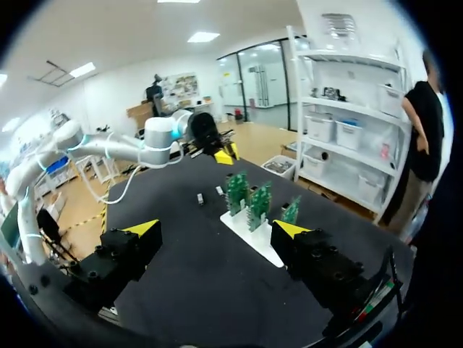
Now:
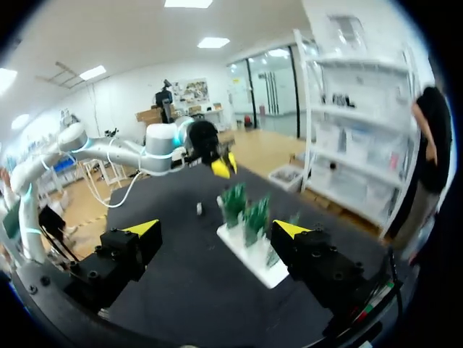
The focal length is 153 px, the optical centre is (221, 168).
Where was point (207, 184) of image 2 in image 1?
[205, 175]
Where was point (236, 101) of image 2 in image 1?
[226, 94]
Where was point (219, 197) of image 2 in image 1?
[219, 187]
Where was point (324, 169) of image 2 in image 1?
[316, 159]
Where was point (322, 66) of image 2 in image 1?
[313, 60]
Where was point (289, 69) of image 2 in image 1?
[280, 63]
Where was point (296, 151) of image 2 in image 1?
[288, 142]
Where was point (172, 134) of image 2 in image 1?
[171, 127]
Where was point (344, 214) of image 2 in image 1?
[338, 202]
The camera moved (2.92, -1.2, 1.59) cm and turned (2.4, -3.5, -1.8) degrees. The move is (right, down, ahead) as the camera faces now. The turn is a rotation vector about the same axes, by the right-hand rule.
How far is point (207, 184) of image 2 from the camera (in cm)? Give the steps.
Same point in image 1: (205, 175)
Lens distortion: small
Without the rotation = (205, 175) rotated by (-2.4, 3.5, 1.8) degrees = (214, 181)
Shift in x = 214 - 207 = 7 px, too small to triangulate
Depth ~ 64.9 cm
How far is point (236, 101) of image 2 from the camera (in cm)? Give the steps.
Same point in image 1: (226, 94)
Lens distortion: too large to triangulate
Depth ~ 457.7 cm
